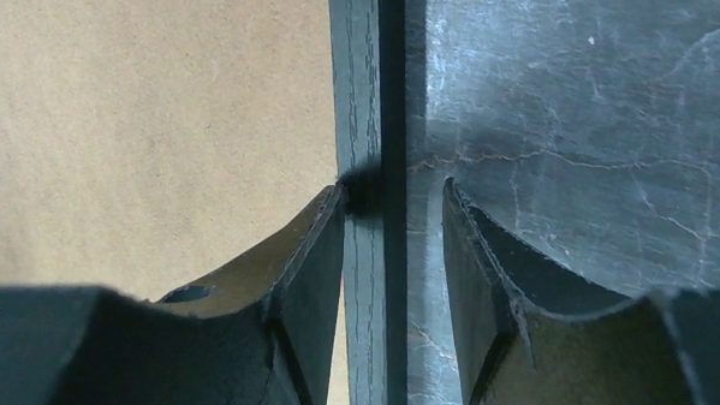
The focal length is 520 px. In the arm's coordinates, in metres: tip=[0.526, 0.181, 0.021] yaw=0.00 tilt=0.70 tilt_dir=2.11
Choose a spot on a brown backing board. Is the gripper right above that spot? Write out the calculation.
Brown backing board: pixel (113, 95)
Going straight down, the gripper lands at: (396, 192)
Gap right in the image ~ -0.113 m
Gap up in the image ~ 0.019 m
Image right, in the arm's axes = (cos(yaw), sin(yaw)) = (cos(0.00), sin(0.00)) = (1.000, 0.000)
Image up, in the arm's axes = (-sin(yaw), cos(yaw)) = (0.000, 1.000)
Move = gap right * image right + gap up * image up = -0.113 * (1.000, 0.000) + 0.019 * (0.000, 1.000) = (-0.113, 0.019) m
New position = tip + move = (0.526, 0.181) + (-0.113, 0.019) = (0.413, 0.200) m
Length of the move = sqrt((-0.113)**2 + 0.019**2) = 0.115 m
Lined up (within 0.02 m)? 0.115 >= 0.02, so no
